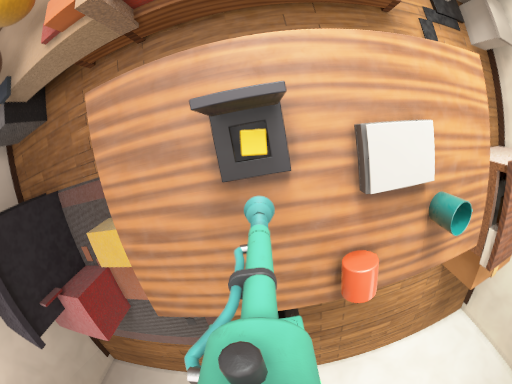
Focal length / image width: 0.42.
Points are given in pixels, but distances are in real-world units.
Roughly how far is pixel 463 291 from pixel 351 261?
280.4cm

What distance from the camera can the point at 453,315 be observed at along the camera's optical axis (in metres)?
1.648

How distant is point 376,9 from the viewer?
919 mm

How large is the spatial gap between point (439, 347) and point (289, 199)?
9.328 feet

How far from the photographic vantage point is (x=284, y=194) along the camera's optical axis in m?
0.462

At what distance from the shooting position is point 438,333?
1.545m

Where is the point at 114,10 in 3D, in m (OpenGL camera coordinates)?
(-0.638, 0.818, -0.577)

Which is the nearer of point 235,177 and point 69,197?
point 235,177

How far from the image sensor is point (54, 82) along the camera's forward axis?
104.4 cm

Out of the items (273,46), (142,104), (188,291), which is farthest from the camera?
(188,291)

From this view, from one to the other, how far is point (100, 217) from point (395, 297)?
2.545m

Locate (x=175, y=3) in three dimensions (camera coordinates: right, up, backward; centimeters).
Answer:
(-40.0, 93.7, -73.4)

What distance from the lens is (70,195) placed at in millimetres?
1261

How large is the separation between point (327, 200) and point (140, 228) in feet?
1.506

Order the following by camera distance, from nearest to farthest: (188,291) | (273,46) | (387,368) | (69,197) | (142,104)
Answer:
(273,46)
(142,104)
(188,291)
(69,197)
(387,368)

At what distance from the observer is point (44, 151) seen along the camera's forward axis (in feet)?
3.929

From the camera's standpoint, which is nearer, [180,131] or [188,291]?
[180,131]

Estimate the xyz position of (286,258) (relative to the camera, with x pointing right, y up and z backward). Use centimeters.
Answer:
(7.4, -16.1, -50.5)

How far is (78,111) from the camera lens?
1124 millimetres

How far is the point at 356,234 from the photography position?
1.599 ft

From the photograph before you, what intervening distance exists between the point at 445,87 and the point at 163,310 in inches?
41.55

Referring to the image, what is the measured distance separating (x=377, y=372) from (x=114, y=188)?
2.716 meters
